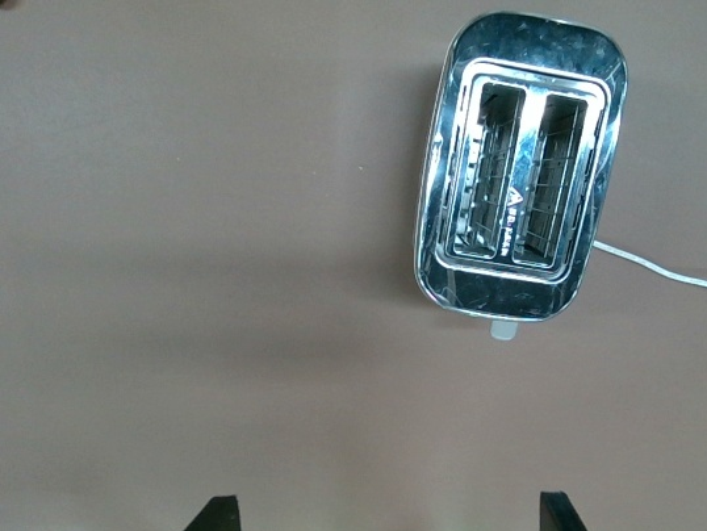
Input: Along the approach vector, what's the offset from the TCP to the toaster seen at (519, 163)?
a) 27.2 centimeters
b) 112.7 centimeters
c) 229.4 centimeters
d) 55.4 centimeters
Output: a
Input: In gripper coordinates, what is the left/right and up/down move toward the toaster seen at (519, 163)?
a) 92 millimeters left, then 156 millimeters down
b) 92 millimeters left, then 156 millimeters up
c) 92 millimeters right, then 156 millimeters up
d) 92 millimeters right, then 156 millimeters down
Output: c
